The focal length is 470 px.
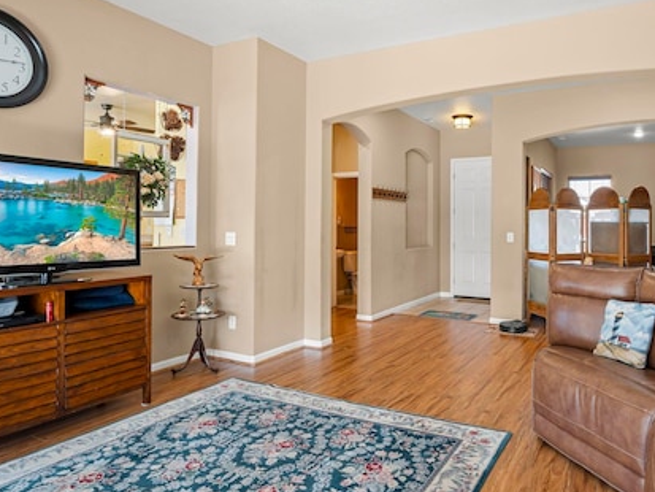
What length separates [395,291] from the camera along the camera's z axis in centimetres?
690

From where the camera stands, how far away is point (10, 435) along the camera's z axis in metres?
3.19

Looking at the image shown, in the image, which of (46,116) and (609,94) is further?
(609,94)

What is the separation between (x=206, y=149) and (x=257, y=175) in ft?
2.01

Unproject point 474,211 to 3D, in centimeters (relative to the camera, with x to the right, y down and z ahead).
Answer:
(254, -59, 779)

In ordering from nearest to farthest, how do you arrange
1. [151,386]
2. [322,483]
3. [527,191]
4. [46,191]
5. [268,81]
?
1. [322,483]
2. [46,191]
3. [151,386]
4. [268,81]
5. [527,191]

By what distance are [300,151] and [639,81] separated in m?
3.83

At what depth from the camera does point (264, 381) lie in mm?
4001

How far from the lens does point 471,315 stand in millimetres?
6537

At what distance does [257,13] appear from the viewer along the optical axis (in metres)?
3.93

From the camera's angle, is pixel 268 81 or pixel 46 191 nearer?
pixel 46 191

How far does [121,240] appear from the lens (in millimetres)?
3595

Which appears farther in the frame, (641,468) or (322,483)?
(322,483)

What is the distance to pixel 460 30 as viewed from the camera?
13.0ft

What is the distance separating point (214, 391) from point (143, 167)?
1983 millimetres

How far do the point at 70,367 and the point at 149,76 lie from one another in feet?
7.99

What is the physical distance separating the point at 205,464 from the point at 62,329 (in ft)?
4.04

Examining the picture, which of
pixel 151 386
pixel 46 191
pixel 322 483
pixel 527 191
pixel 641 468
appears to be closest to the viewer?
pixel 641 468

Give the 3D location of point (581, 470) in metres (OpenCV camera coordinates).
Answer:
(1.33, 1.17, 2.34)

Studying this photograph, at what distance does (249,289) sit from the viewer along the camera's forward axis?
4556mm

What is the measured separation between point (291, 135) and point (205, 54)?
1.09m

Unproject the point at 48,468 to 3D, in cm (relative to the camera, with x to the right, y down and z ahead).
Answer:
(-139, 113, 269)

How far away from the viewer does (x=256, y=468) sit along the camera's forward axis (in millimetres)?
2547
